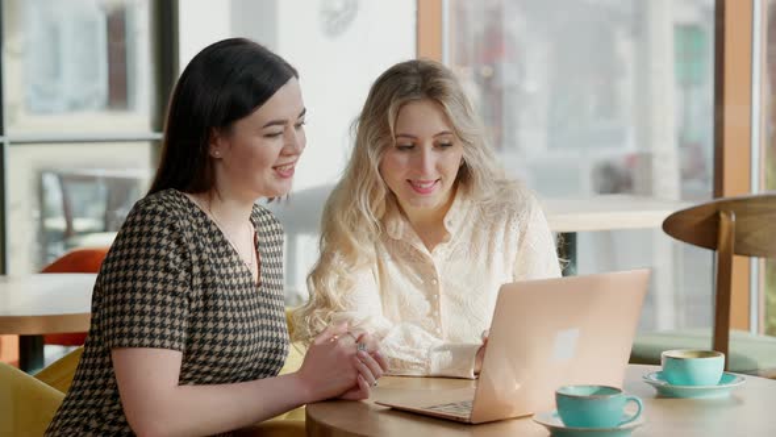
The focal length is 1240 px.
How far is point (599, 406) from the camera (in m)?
1.54
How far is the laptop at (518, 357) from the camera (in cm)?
167.9
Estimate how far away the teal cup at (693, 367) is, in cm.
187.2
